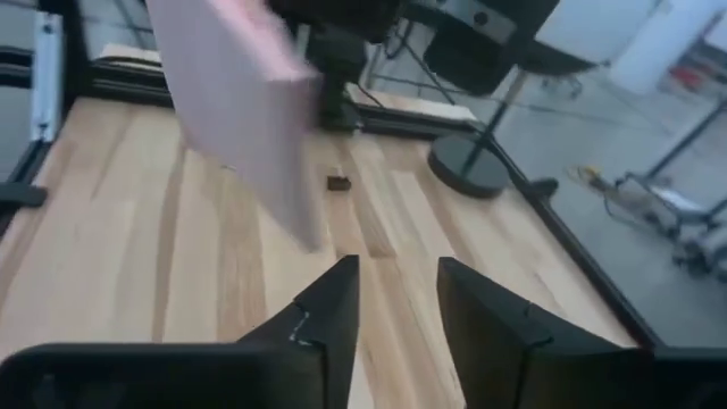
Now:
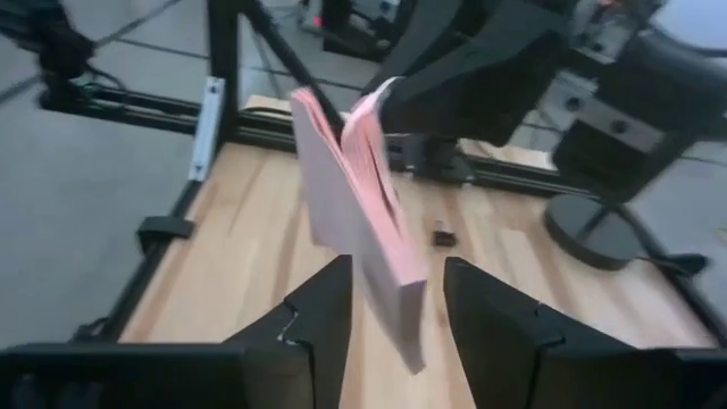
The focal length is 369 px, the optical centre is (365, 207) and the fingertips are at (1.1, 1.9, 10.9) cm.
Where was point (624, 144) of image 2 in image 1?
[485, 37]
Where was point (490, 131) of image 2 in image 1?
[365, 19]
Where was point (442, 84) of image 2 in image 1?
out of view
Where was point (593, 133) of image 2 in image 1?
[460, 27]
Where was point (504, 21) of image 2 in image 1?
out of view
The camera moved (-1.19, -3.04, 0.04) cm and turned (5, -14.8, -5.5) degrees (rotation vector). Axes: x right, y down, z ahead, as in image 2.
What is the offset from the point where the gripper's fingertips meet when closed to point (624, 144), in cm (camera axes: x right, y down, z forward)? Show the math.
Same point in image 1: (485, 37)
Lens distortion: small
Without the rotation = (485, 37) rotated by (-5, 14.8, 5.5) degrees = (612, 73)
Parallax in y = 73 - 144 = -71 px
Pixels from centre = 73 - 207 = -134 px
Depth = (focal length · move down - pixels from centre · move ahead) / parallax = (369 · (-3.04) - (-134) · 0.04) / (-71) = (-1121.76 - (-5.36)) / (-71) = -1116.4 / (-71) = 15.7 cm
Right of the camera ≈ 11.2 cm
Down from the camera ≈ -2.7 cm
From the fingertips = (right, down, depth) - fingertips = (11.2, -2.7, 15.7) - (1.1, 1.9, 10.9) = (10.1, -4.6, 4.8) cm
Between the fingers? no
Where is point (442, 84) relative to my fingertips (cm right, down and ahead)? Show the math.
Same point in image 1: out of view, so can't triangulate
Depth by eye ≈ 12.7 cm
Right of the camera = (x - centre x) · depth / focal length = (442 - 365) · 12.7 / 369 = 2.7 cm
Down from the camera = (y - centre y) · depth / focal length = (84 - 207) · 12.7 / 369 = -4.2 cm
From the fingertips = (right, down, depth) - fingertips = (2.7, -4.2, 12.7) - (1.1, 1.9, 10.9) = (1.6, -6.1, 1.8) cm
Between the fingers? no
